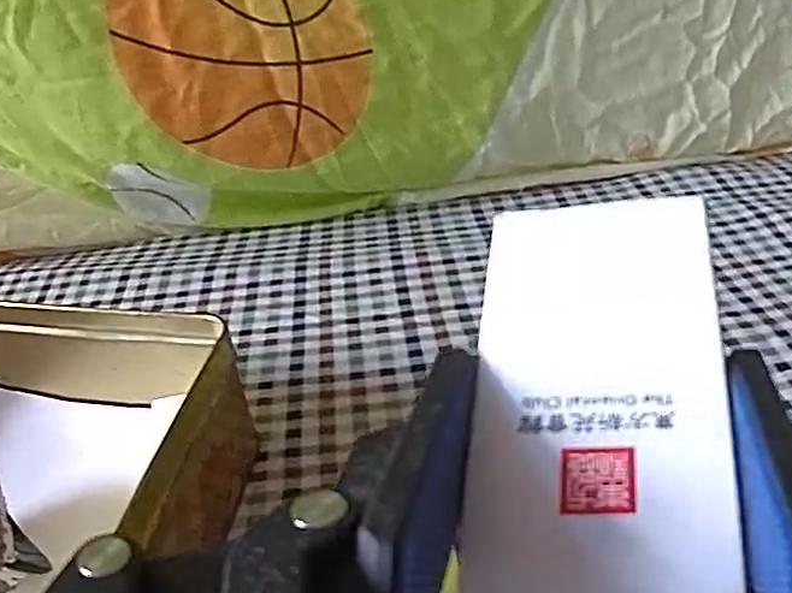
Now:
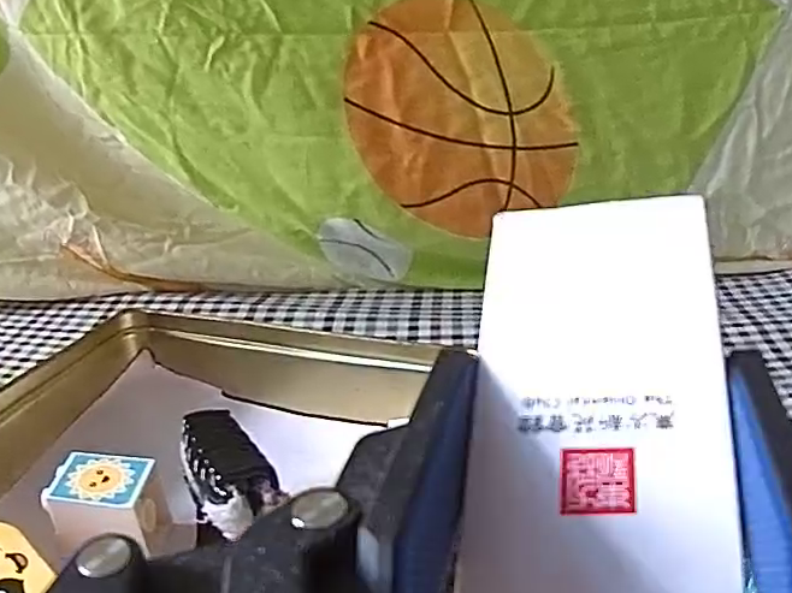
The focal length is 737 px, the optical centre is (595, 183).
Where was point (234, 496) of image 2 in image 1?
out of view
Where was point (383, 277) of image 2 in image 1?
[184, 221]
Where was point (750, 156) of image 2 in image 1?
[579, 48]
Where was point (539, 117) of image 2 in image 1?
[325, 24]
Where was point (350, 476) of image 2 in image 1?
on the gripper
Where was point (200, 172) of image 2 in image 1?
out of view
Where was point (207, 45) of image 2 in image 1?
out of view
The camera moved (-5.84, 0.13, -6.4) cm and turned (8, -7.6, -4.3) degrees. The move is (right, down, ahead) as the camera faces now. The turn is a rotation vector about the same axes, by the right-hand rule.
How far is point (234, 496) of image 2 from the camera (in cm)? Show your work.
Same point in image 1: out of view, so can't triangulate
Depth ≈ 19.7 cm
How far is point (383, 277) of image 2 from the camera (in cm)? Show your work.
Same point in image 1: (184, 221)
Lens distortion: too large to triangulate
Depth ≈ 50.2 cm
